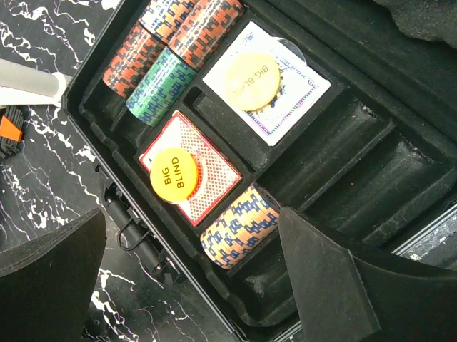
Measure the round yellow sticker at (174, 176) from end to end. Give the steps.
Real size ≈ 4.8 cm
Edges: (174, 148), (174, 201)
Apparent size = 201 - 148 = 53 px
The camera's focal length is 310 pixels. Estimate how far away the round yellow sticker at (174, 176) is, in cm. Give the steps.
Distance from the camera = focal length * real size / apparent size = 310 * 4.8 / 53 = 28.1 cm
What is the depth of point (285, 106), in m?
0.248
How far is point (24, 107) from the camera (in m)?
0.447
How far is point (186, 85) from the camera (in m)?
0.291
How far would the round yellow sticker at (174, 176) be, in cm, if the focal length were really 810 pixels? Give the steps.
Distance from the camera = focal length * real size / apparent size = 810 * 4.8 / 53 = 73.4 cm
